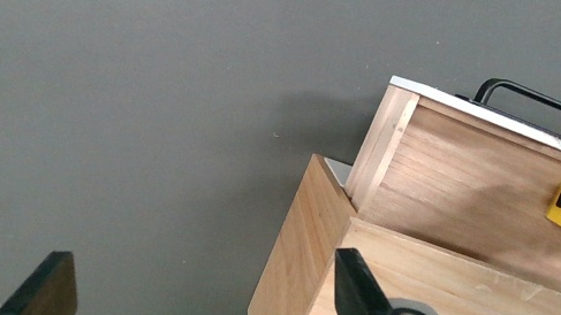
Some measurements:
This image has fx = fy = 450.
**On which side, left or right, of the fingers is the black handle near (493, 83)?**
right

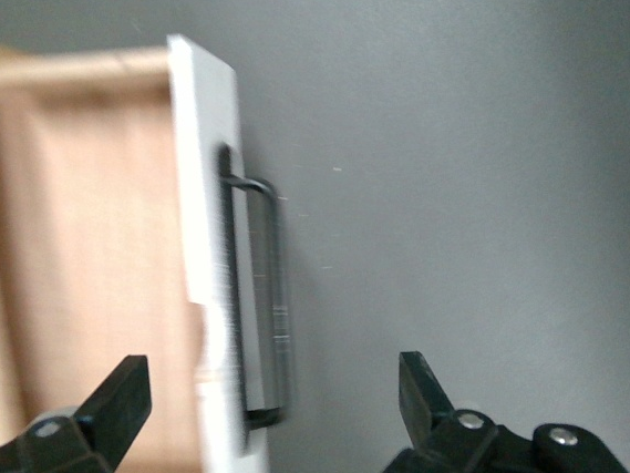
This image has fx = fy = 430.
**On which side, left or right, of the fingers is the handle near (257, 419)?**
left

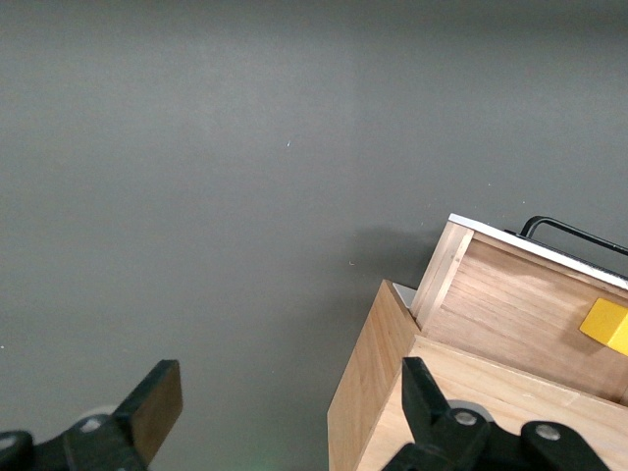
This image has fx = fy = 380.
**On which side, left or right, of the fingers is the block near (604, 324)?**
right

